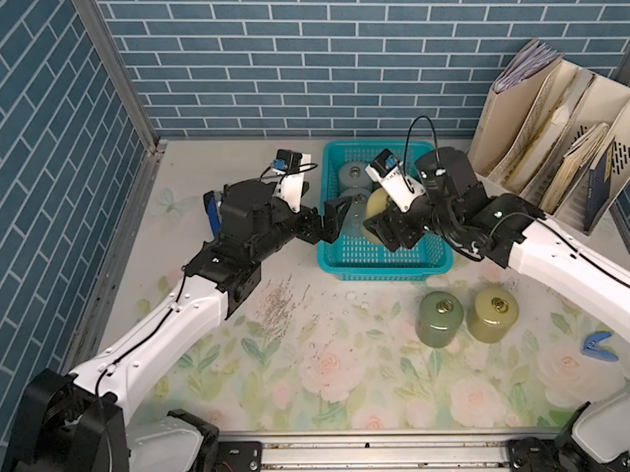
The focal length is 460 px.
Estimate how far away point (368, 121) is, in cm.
123.4
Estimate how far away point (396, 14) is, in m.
0.99
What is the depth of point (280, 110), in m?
1.20
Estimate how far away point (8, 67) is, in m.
0.75
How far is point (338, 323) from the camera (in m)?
0.92
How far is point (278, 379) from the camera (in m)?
0.85
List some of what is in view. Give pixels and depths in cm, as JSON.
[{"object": "yellow-green tea canister", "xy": [492, 315], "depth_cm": 83.9}, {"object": "dark green tea canister", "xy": [438, 319], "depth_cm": 84.0}, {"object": "purple-grey folder", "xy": [537, 55], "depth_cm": 99.1}, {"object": "dark blue booklet", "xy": [599, 192], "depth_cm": 97.8}, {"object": "beige file organizer", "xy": [569, 135], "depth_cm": 109.7}]
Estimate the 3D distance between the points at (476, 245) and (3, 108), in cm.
76.4
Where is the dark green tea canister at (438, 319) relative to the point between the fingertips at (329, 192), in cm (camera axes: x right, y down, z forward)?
19.5, 23.3, 4.3
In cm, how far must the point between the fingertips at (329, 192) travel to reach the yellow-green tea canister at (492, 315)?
37.3
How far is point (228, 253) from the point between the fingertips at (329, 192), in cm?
22.4
